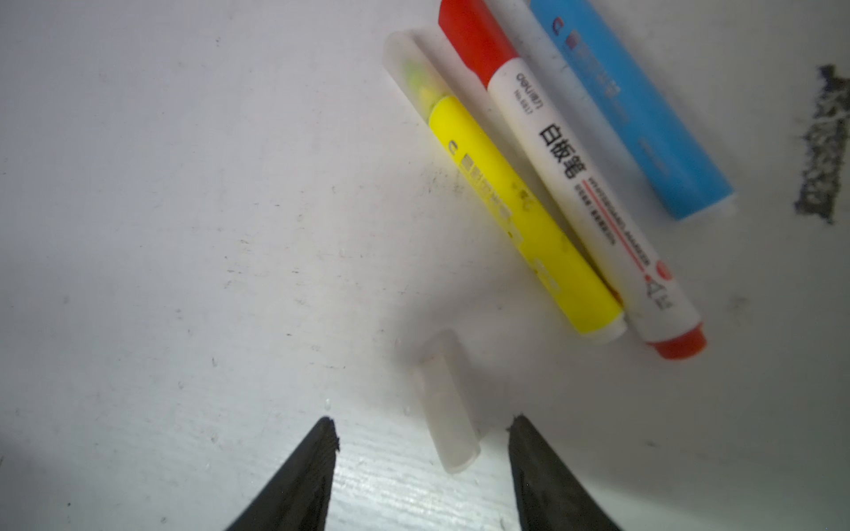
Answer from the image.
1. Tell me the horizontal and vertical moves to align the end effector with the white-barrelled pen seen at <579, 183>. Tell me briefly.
Move 52 millimetres to the right and 65 millimetres up.
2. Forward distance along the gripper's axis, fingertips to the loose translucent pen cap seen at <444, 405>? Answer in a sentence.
The loose translucent pen cap seen at <444, 405> is 20 millimetres ahead.
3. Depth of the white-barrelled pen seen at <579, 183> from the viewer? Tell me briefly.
About 98 millimetres.
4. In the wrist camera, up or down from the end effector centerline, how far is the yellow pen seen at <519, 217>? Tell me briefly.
It's 54 millimetres up.
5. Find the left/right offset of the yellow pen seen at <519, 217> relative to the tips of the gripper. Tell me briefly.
That's 35 millimetres to the right.
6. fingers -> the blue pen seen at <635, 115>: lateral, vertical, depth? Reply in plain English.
70 millimetres to the right, 83 millimetres up and 44 millimetres forward in the hand's frame.
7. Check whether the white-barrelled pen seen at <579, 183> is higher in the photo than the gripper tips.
Yes.
